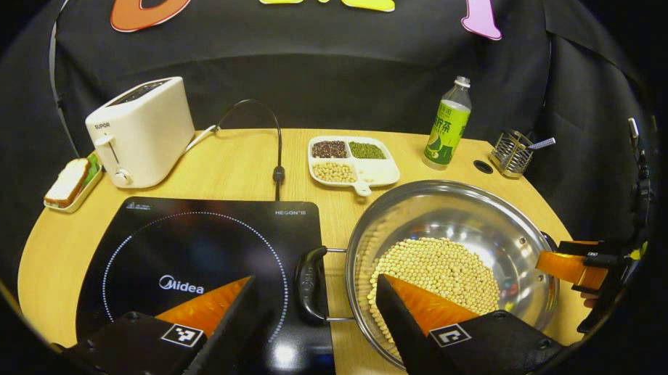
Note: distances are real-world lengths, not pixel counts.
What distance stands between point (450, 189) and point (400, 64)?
1.430 ft

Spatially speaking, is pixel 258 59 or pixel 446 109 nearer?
pixel 446 109

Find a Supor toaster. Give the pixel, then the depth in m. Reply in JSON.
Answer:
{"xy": [140, 130], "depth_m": 0.237}

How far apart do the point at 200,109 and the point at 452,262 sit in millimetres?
644

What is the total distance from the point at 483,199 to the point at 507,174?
24.7 centimetres

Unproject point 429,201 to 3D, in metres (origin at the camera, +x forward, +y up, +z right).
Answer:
(0.263, -0.019, 0.115)

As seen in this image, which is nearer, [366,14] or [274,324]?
[274,324]

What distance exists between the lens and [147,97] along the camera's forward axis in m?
0.241

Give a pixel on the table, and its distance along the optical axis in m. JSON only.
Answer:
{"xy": [238, 162], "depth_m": 0.380}

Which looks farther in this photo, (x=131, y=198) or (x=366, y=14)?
(x=366, y=14)

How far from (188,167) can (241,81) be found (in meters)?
0.292

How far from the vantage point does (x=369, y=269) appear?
0.692 ft

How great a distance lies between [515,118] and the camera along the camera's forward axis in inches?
22.83

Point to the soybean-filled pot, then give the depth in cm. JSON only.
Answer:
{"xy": [451, 265], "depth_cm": 22.5}

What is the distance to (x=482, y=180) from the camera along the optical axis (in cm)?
39.0

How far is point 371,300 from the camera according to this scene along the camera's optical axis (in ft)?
0.599

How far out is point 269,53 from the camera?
45.2 centimetres

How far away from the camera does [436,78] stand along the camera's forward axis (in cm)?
52.4

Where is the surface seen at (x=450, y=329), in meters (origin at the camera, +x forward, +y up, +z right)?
(0.071, -0.068, 0.050)

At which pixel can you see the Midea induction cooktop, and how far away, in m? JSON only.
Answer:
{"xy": [202, 265], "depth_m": 0.175}

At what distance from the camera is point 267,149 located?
1.379 feet
